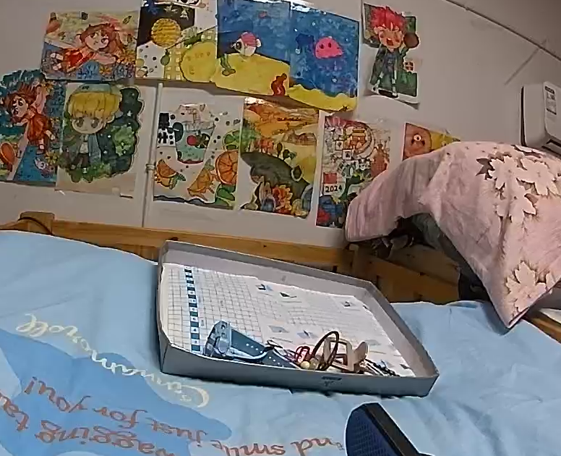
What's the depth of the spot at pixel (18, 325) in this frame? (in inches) 13.2
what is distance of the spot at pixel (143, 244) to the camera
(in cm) 132.3
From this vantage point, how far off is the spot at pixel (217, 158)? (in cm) 141.0
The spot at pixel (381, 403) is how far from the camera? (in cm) 47.3
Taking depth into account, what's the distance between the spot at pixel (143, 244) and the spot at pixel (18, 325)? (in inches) 39.6
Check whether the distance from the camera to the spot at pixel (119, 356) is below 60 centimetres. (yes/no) yes
